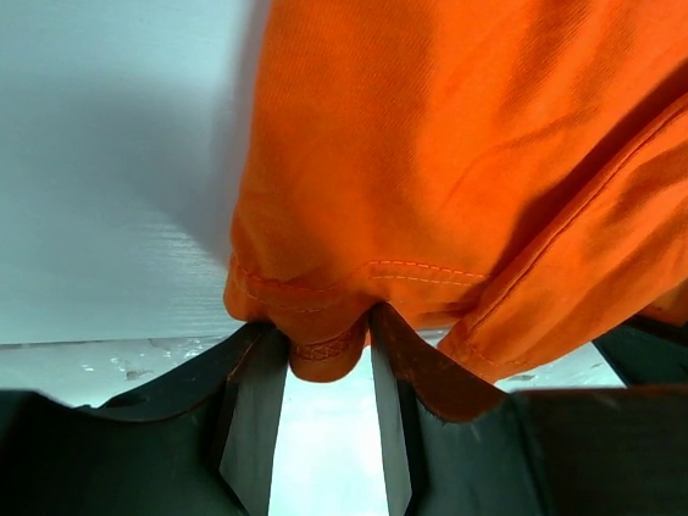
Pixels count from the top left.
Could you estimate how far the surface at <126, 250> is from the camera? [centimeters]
Looks like 11.1 cm.

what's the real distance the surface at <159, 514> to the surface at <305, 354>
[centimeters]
About 8.2 cm, straight-line.

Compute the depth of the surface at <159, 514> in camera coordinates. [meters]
It's roughly 0.058 m from the lens.

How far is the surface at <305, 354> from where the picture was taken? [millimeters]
That's 140 mm.

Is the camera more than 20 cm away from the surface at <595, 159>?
no

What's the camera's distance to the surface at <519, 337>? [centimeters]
It's about 14.4 cm away.

